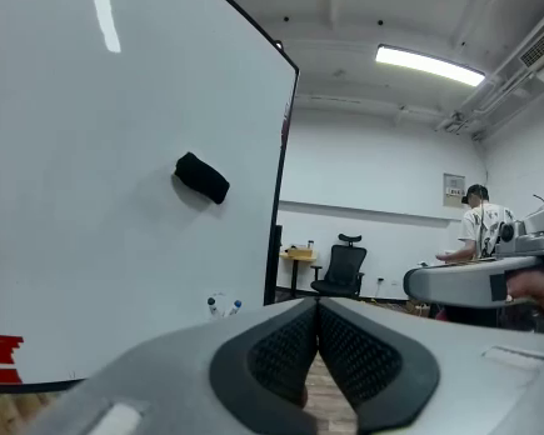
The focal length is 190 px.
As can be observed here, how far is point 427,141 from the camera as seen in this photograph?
7.665 feet

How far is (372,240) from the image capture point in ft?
8.57

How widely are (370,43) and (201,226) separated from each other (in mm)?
2762

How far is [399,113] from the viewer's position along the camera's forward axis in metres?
2.26

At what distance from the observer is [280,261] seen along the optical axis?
2.89 m

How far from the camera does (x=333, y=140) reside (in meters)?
2.83

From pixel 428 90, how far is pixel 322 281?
329.8 cm

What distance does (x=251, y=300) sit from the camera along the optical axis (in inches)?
21.23

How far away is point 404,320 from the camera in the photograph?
0.201ft

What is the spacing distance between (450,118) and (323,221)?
2.66m

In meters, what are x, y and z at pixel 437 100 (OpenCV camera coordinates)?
(2.566, -1.920, 1.957)

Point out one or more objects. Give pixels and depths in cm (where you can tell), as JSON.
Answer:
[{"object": "black eraser", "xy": [201, 178], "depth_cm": 36.7}, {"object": "person", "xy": [485, 234]}]

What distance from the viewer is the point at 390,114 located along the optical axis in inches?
97.65

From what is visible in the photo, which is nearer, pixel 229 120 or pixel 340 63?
pixel 229 120

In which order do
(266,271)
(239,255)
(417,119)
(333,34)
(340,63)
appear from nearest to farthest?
(239,255) → (266,271) → (333,34) → (340,63) → (417,119)

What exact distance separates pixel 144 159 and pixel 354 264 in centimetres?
263.2

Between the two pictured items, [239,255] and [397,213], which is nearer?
[239,255]

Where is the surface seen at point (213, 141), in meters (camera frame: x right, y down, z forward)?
(-0.137, -0.168, 0.411)
